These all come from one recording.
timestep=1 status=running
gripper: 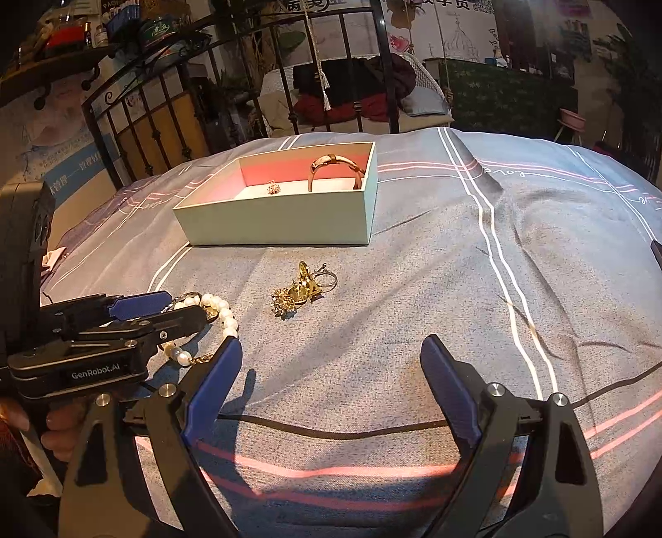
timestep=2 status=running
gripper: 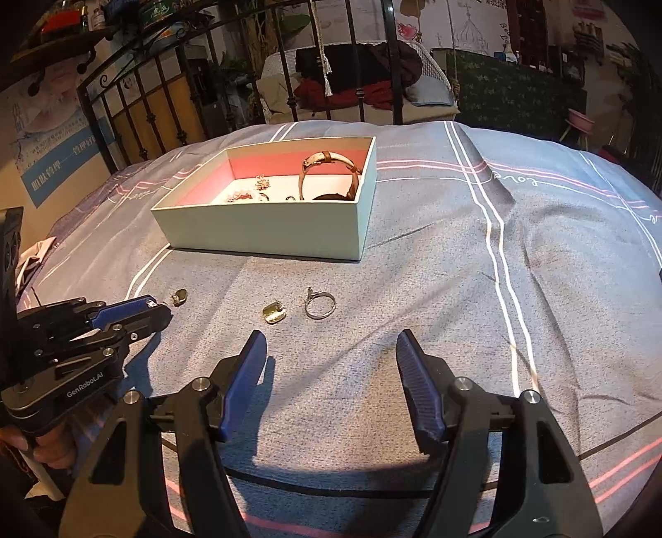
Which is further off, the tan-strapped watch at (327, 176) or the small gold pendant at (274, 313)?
The tan-strapped watch

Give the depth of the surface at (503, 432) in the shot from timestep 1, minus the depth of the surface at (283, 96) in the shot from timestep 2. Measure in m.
-1.182 m

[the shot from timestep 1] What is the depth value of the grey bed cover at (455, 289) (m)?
0.146 m

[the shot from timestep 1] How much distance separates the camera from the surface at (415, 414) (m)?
0.092 m

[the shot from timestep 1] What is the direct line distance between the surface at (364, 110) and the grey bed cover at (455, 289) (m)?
1.364 m

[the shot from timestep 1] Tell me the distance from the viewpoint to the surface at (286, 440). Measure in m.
0.092 m

